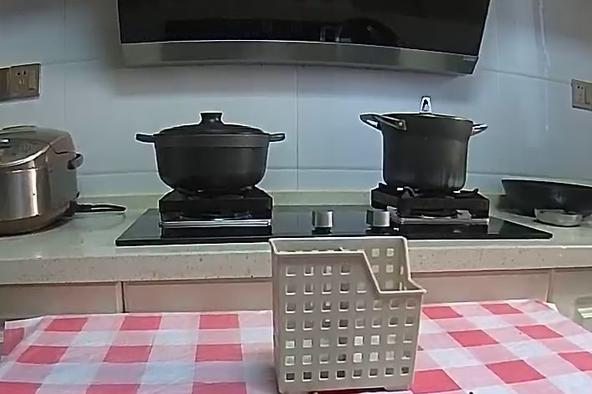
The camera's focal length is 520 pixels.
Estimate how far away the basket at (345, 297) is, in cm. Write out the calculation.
Actual size ≈ 14.4 cm
Opposite edges: (273, 317), (420, 312)
Size in the image = √((420 − 273)² + (317 − 312)²) = 147 px
Depth = focal length × actual size ÷ size in the image = 520 × 14.4 ÷ 147 = 50.9 cm
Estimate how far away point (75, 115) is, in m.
1.256
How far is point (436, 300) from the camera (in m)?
0.788
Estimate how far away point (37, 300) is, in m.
0.763
